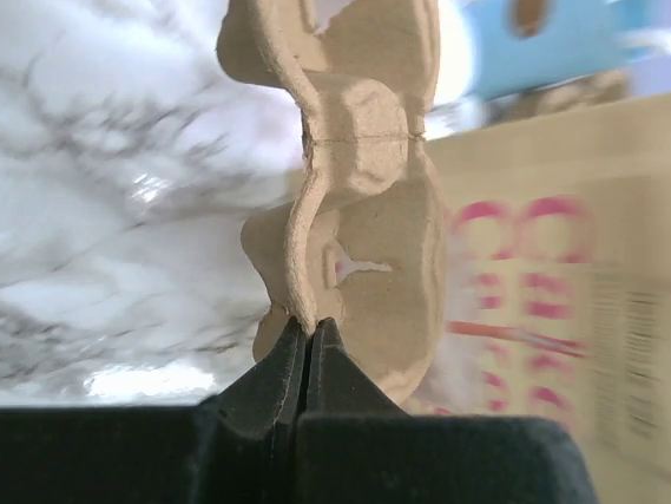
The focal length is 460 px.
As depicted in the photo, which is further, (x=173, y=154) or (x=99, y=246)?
(x=173, y=154)

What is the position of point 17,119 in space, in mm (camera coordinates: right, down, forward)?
(-172, -71, 249)

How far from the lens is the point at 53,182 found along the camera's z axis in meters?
0.260

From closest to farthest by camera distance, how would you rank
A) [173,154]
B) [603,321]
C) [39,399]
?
[603,321]
[39,399]
[173,154]

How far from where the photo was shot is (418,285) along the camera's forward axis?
0.552ft

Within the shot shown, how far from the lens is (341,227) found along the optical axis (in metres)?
0.180

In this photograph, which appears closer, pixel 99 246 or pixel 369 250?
pixel 369 250

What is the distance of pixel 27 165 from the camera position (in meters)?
0.252

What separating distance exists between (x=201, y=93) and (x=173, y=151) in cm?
4.6

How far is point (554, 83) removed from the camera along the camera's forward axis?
1.569 ft

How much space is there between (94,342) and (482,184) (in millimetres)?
241

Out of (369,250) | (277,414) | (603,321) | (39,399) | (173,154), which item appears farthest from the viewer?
(173,154)

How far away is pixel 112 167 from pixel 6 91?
6.3 centimetres

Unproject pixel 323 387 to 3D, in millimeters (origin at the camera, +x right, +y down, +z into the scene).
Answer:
(-2, 26, 87)

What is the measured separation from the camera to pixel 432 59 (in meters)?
0.158

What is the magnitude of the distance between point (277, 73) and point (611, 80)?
570 mm

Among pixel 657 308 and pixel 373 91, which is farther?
pixel 657 308

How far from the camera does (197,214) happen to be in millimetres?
316

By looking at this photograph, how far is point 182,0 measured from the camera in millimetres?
309

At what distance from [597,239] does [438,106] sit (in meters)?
0.324

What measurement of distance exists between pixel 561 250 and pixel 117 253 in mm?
248

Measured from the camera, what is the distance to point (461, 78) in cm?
45.9

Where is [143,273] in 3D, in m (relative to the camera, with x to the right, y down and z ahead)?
(-0.123, 0.014, 0.293)
